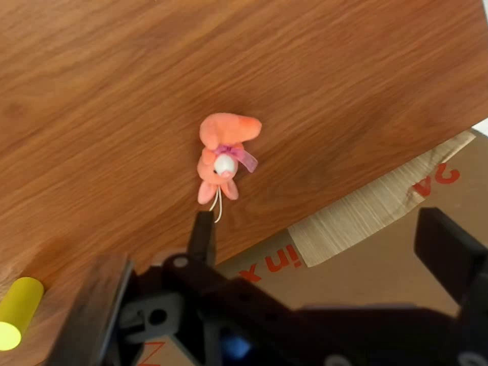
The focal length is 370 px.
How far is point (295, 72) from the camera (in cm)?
32.6
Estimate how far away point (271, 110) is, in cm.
33.5
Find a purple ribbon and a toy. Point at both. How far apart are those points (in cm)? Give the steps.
Purple ribbon: at (240, 154), depth ≈ 31.4 cm
Toy: at (229, 128), depth ≈ 30.8 cm
Offset across the image ≈ 2.3 cm
Depth offset = 31.4 - 30.8 = 0.6 cm
Straight-line distance = √(offset across the image² + depth offset²) = √(2.3² + 0.6²) = 2.4 cm
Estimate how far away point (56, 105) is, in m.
0.305
